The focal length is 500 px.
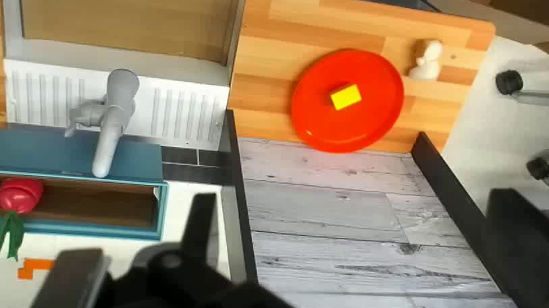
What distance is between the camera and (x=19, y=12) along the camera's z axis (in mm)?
727

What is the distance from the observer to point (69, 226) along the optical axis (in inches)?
26.00

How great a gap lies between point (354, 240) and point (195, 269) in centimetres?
57.4

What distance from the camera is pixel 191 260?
4.52 inches

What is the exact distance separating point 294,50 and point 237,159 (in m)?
0.185

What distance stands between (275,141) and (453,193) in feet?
0.961

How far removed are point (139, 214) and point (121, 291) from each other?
608 mm

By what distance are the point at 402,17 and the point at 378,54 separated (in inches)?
2.51

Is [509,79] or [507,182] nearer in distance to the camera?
[509,79]

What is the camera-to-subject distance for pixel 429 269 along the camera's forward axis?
2.115 ft

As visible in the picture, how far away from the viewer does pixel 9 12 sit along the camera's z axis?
2.291 ft

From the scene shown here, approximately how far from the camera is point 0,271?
1.665 meters

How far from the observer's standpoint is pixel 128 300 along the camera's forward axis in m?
0.110

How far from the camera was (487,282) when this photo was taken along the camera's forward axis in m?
0.646

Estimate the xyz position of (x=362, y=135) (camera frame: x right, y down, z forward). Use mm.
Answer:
(149, -31, 837)

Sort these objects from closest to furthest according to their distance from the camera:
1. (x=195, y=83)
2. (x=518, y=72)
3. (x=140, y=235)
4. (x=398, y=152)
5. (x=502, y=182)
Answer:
(x=140, y=235) < (x=195, y=83) < (x=398, y=152) < (x=518, y=72) < (x=502, y=182)

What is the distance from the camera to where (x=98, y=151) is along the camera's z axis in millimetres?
642

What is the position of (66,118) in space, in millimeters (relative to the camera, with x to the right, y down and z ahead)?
(-319, -55, 757)

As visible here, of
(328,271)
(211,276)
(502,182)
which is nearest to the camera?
(211,276)

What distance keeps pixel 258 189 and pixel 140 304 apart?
1.999 feet

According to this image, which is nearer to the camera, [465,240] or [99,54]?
[465,240]

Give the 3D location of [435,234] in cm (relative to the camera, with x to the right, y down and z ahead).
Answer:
(23.1, 11.5, 71.2)

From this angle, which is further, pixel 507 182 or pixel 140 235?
pixel 507 182
